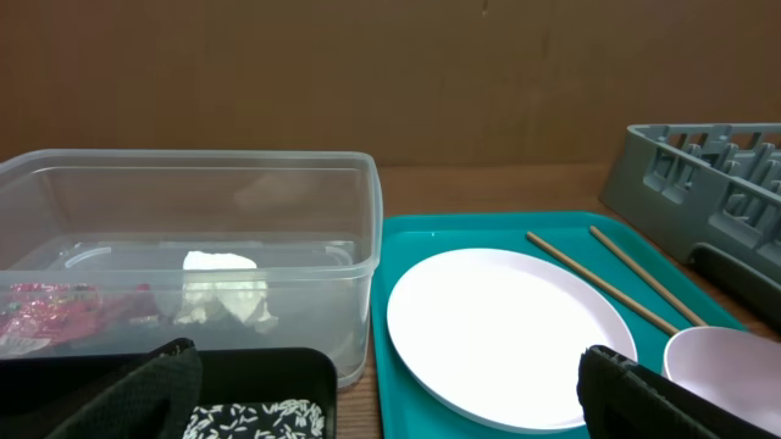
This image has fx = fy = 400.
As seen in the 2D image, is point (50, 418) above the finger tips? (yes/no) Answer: No.
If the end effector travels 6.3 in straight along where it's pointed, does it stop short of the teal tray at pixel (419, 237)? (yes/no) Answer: yes
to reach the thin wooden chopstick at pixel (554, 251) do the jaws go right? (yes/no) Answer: yes
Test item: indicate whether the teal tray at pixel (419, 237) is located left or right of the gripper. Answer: right
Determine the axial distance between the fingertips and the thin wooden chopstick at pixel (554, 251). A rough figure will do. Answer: 0.29 m ahead.
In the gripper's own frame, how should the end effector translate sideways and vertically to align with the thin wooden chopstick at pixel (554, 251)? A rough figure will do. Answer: It's 0.17 m right and 0.14 m down in the gripper's frame.
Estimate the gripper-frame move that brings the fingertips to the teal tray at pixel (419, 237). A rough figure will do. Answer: Using the gripper's own axes, the move from the fingertips to the teal tray at pixel (419, 237) is 0.03 m right, 0.14 m down and 0.32 m forward.
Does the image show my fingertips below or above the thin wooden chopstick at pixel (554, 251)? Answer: In the image, the fingertips are below the thin wooden chopstick at pixel (554, 251).
